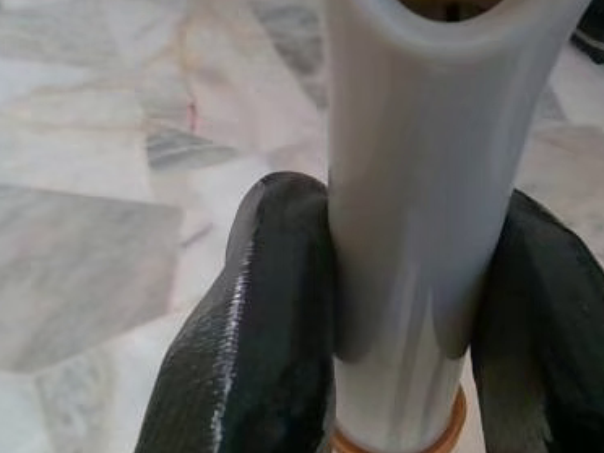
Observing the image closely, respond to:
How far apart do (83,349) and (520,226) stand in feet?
2.921

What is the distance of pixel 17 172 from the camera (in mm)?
1068

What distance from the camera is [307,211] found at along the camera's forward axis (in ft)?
0.257

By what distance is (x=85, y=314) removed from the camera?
3.044ft

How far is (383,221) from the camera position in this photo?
0.236ft

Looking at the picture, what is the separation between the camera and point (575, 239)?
2.92 inches

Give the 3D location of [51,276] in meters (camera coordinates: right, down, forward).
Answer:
(-0.347, 0.068, 0.959)

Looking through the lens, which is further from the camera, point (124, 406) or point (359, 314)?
point (124, 406)

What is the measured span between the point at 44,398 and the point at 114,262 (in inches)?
8.10

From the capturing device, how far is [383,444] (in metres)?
0.106

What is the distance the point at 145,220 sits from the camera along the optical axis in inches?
40.63

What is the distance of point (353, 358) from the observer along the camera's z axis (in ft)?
0.302

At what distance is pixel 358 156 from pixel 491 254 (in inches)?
0.88

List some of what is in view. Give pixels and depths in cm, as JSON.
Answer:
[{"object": "broom handle", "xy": [424, 104], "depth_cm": 6.0}]

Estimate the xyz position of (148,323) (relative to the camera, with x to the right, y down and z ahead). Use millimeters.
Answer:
(-205, 130, 926)

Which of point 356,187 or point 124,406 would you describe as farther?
point 124,406
